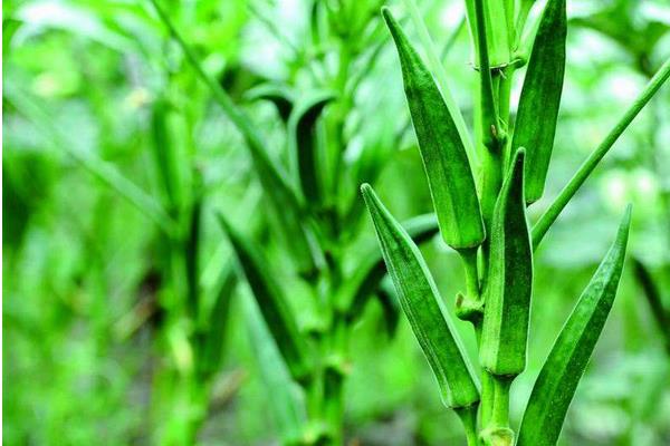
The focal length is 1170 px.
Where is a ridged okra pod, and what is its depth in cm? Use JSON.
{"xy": [440, 148], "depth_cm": 57.8}
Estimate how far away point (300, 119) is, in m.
0.74
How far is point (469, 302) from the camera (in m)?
0.58
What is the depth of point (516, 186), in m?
0.53
